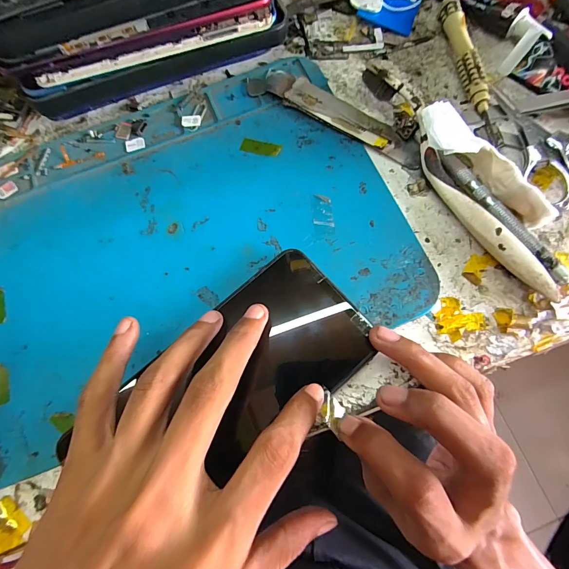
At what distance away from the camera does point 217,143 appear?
22.3 centimetres

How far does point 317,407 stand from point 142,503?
79 millimetres

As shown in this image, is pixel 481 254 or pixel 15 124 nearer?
pixel 481 254

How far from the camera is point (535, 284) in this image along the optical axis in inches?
6.89

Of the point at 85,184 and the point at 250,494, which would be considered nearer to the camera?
the point at 250,494

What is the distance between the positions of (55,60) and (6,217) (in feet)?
0.323

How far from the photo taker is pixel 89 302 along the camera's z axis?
7.68 inches

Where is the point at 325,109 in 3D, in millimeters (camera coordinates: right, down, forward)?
(27, -114, 222)

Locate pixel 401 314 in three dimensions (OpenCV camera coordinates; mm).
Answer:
(64, 16, 184)

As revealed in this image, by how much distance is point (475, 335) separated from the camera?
181 millimetres

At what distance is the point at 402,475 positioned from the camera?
0.129 m

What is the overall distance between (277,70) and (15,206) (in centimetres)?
19.5

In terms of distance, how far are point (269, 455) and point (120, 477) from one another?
0.053 metres

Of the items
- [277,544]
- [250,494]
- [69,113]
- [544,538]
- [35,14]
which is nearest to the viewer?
[250,494]

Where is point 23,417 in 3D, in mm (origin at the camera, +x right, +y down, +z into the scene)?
(-139, 71, 176)

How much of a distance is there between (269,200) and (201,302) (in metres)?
0.075

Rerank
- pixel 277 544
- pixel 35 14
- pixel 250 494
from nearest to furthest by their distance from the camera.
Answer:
pixel 250 494
pixel 277 544
pixel 35 14

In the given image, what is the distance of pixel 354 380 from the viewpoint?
177mm

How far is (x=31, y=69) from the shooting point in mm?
190

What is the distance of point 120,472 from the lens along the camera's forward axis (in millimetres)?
119

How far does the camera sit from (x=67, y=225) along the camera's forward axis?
0.684 ft

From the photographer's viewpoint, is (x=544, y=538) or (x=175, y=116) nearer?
(x=175, y=116)

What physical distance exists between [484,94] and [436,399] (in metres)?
0.198
